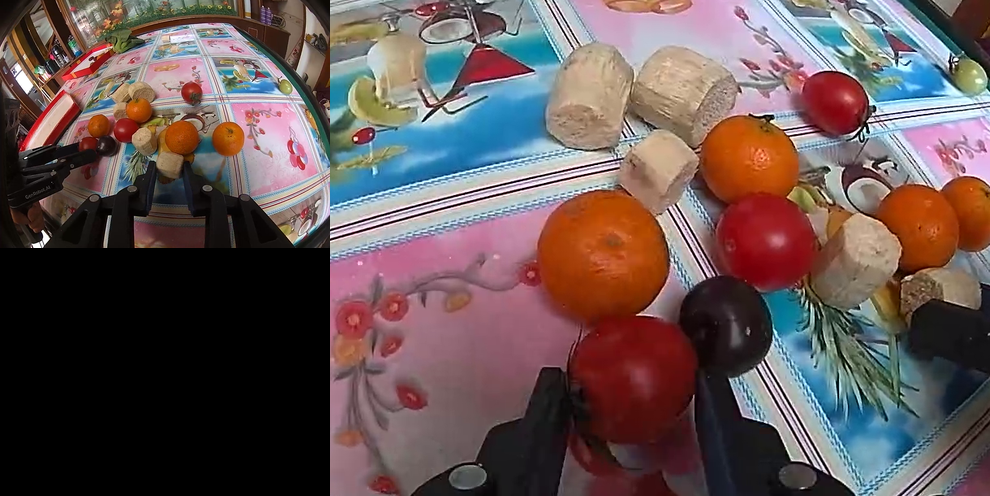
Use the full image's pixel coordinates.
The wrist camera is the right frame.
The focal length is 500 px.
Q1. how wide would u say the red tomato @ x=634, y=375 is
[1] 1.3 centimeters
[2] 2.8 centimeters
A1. [2] 2.8 centimeters

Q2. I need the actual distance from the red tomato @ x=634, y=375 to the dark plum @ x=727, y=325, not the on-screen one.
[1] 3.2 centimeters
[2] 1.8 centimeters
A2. [1] 3.2 centimeters

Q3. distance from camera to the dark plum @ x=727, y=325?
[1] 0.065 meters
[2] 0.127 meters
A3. [2] 0.127 meters

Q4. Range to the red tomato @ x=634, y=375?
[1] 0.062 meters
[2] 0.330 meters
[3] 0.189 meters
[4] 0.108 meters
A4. [4] 0.108 meters

